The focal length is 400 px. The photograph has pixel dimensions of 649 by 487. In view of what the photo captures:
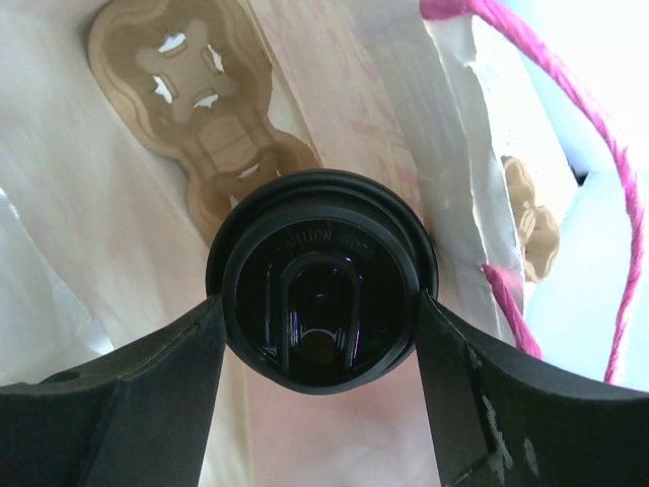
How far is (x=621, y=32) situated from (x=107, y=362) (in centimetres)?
72.0

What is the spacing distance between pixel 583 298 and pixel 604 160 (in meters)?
0.287

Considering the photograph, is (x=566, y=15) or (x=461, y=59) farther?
(x=566, y=15)

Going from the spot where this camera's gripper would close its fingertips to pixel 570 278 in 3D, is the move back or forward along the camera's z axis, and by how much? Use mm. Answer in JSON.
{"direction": "forward", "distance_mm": 574}

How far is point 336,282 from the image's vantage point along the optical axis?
14.2cm

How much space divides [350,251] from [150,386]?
79 mm

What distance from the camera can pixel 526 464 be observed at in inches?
2.53

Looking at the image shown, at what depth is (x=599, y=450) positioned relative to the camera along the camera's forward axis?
50 mm

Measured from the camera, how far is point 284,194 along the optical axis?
14.0 centimetres

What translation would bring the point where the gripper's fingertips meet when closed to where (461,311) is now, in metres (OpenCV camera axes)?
(0.056, 0.006, 0.010)

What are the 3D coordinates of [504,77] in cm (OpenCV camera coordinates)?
(26.5, -25.1, 58.3)

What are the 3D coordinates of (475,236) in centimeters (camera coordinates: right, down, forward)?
(5.5, -0.4, 14.5)

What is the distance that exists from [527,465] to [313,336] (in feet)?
0.297

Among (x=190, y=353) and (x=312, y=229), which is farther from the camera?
(x=312, y=229)

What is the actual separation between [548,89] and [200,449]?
77.2 centimetres

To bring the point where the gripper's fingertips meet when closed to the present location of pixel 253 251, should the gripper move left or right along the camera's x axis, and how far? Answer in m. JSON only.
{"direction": "left", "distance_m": 0.023}

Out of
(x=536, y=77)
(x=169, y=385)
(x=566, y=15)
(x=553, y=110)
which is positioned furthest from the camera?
(x=553, y=110)

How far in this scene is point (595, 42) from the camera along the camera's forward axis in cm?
57.0

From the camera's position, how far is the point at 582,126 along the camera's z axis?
71.7 centimetres

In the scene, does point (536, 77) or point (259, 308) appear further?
point (536, 77)

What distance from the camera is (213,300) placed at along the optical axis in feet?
0.421

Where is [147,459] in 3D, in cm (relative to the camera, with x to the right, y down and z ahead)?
(-3.4, 4.1, 7.6)

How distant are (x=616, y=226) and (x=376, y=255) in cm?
77.7

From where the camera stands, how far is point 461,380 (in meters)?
0.089

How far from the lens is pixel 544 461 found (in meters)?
0.060

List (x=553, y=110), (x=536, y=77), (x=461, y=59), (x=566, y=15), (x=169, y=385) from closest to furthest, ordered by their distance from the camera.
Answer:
(x=169, y=385) < (x=461, y=59) < (x=566, y=15) < (x=536, y=77) < (x=553, y=110)

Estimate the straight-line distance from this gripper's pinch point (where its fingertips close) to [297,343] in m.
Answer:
0.018
